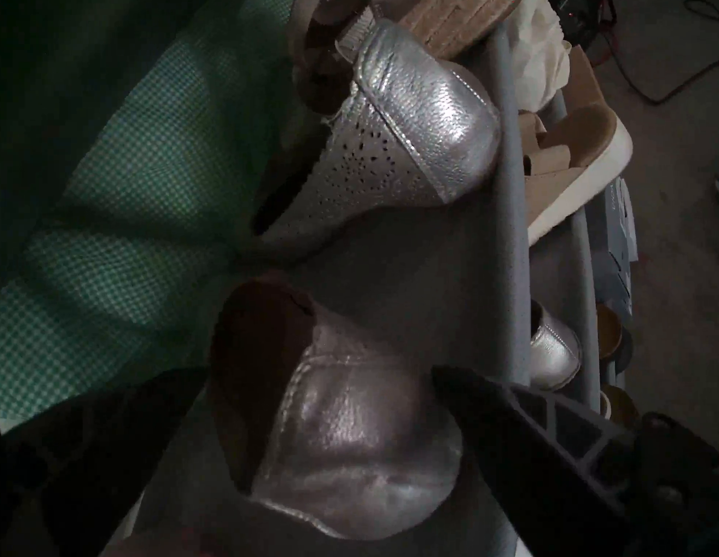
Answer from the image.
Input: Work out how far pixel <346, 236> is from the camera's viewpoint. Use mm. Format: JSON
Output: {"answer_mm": 238}
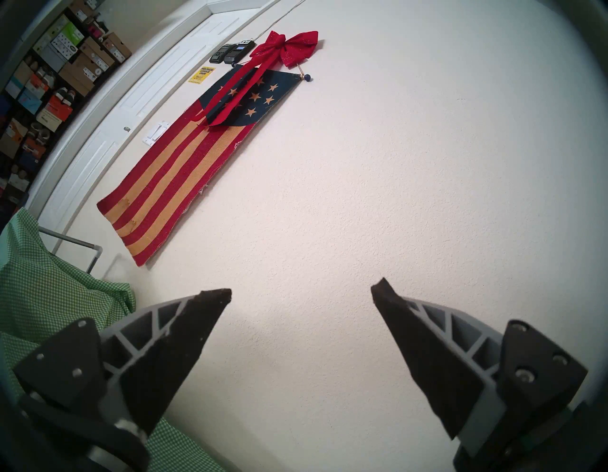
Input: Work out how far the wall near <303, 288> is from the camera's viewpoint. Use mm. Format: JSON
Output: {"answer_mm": 439}
